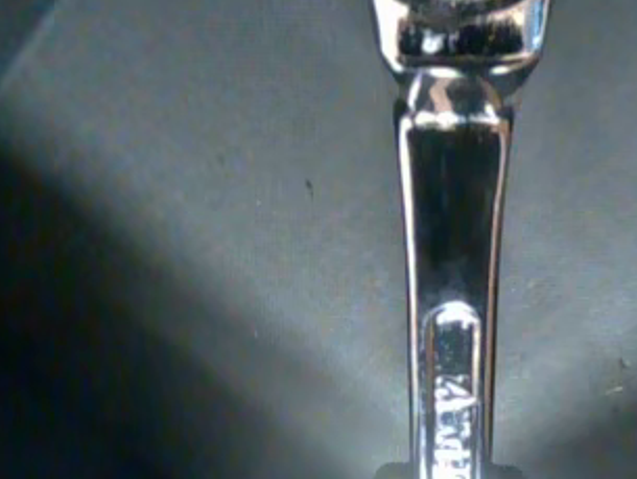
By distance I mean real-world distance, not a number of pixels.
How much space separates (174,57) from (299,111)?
0.086 feet

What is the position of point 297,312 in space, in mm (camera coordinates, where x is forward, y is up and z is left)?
(160, -17, 4)

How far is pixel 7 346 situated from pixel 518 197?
5.21 inches

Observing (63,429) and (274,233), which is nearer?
(274,233)

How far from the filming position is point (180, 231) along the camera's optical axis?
0.519ft

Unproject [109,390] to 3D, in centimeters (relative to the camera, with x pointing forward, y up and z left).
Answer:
(18.5, -3.8, 5.2)

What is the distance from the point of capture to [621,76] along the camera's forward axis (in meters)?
0.118

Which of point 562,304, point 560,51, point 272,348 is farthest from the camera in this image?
point 272,348

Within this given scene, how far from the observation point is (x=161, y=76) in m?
0.143

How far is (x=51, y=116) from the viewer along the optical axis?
154 millimetres

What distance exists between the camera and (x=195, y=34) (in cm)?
13.7

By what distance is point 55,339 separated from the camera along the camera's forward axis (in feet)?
0.595

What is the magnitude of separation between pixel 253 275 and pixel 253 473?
2.41 inches

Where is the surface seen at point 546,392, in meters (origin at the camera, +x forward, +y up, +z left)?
(0.152, -0.036, -0.054)

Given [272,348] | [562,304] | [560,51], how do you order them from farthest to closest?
[272,348] → [562,304] → [560,51]

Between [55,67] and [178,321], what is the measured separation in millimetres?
61

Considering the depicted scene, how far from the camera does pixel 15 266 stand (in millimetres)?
174

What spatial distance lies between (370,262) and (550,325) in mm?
42

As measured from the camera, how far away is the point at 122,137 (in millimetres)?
151

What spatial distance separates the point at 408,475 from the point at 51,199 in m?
0.111

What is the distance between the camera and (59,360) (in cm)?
18.4

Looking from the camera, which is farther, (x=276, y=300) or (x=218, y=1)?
(x=276, y=300)

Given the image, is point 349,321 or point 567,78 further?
point 349,321
